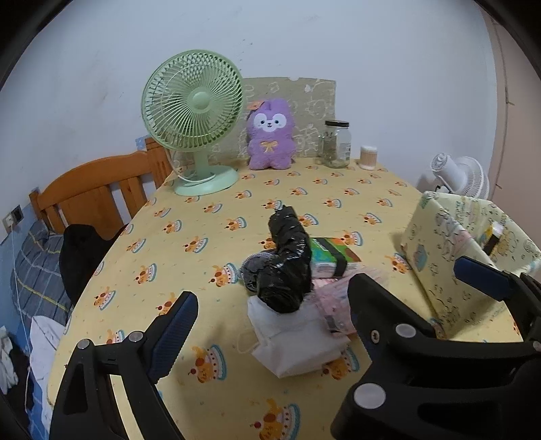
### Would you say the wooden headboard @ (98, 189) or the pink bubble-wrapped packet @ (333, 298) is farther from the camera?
The wooden headboard lies farther out.

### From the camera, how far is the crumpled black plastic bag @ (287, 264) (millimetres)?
Roughly 169 millimetres.

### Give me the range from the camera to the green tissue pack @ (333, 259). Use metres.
Close to 0.210 metres.

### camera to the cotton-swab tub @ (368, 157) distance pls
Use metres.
About 0.555 metres from the camera.

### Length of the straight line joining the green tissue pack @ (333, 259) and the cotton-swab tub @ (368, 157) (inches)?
roughly 19.3 inches

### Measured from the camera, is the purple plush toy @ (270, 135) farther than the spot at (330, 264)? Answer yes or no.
Yes.

